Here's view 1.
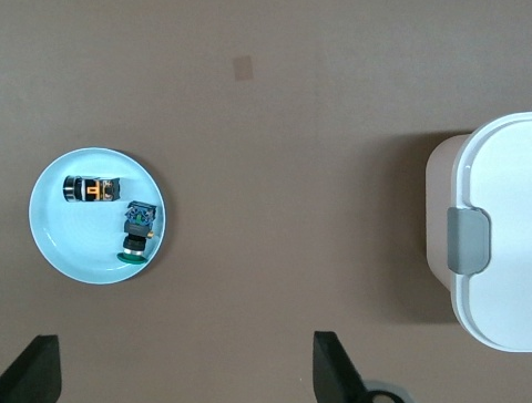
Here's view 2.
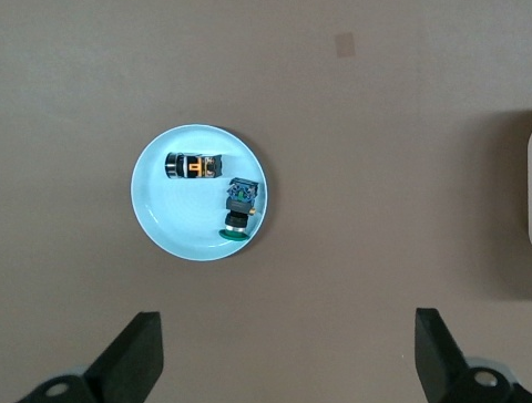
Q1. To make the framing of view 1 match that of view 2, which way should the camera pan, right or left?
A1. left

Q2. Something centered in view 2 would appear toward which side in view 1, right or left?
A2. left

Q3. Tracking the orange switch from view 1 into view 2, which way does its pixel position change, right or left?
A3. right

